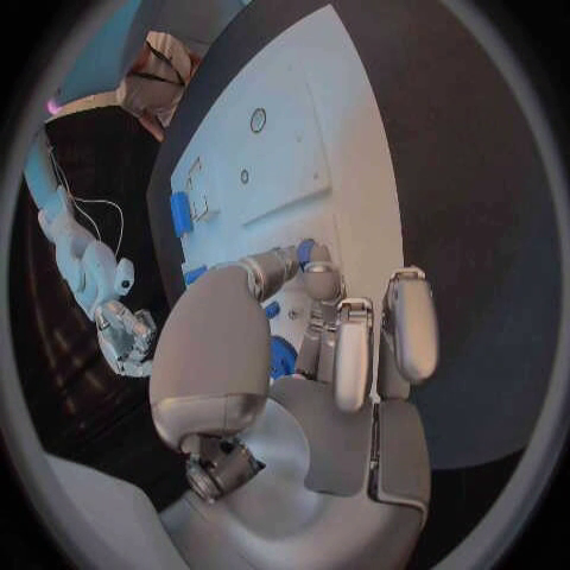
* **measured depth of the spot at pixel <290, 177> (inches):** 5.1
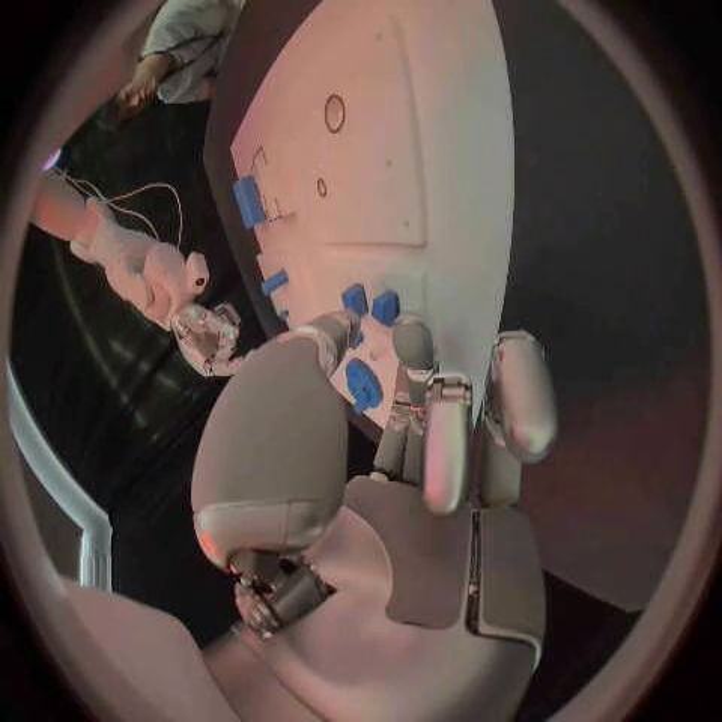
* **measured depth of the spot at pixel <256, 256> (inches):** 14.4
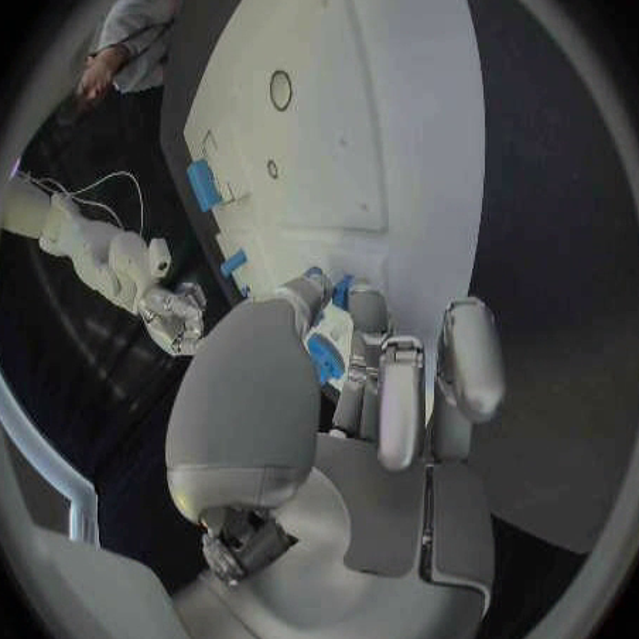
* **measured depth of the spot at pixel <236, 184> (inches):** 6.7
